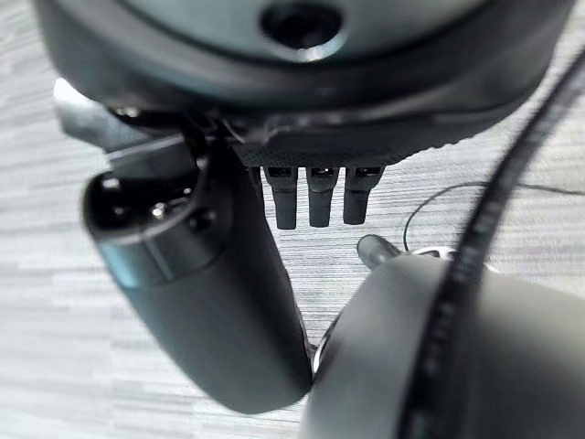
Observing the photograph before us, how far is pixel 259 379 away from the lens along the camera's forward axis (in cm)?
8.4

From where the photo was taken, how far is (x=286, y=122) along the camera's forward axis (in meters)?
0.057

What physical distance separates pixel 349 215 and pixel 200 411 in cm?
77.2

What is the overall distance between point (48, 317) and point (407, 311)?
3.612 ft

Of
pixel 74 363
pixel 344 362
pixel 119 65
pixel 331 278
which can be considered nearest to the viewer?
pixel 119 65

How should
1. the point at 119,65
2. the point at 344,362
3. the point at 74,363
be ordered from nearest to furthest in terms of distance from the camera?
the point at 119,65
the point at 344,362
the point at 74,363

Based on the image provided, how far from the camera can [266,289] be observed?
0.250 feet

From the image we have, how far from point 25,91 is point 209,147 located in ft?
3.415

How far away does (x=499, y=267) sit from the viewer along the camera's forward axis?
559mm

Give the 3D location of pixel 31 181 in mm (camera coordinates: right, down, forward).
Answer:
(-709, -129, 748)

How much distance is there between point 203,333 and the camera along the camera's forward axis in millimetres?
72

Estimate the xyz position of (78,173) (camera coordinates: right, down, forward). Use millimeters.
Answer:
(-553, -144, 714)

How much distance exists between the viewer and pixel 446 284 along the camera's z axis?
63mm

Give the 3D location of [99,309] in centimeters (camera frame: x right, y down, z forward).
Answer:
(-54.5, 22.8, 78.1)

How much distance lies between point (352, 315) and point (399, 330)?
0.023 meters

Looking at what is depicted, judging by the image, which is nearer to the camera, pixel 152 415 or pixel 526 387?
pixel 526 387

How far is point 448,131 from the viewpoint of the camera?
0.211 ft

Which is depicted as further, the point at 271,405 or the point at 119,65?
the point at 271,405

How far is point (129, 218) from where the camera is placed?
6.2 cm

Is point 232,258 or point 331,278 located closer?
point 232,258

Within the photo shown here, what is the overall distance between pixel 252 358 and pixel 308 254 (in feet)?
1.834

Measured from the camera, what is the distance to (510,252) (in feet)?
1.811

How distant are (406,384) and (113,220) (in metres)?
0.072
